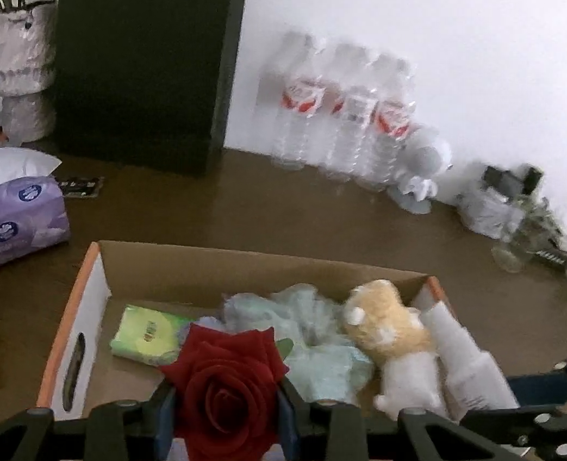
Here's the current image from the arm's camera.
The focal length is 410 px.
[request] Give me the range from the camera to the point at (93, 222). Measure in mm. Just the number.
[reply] 465
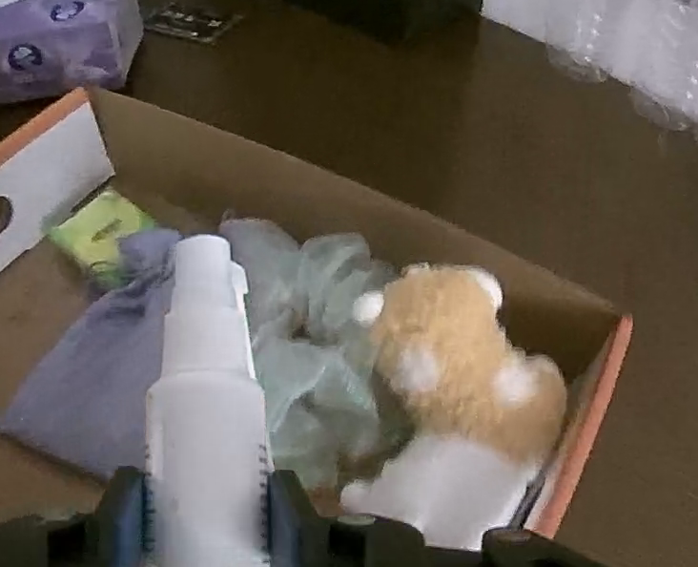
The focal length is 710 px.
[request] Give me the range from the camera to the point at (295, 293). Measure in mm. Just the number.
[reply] 336
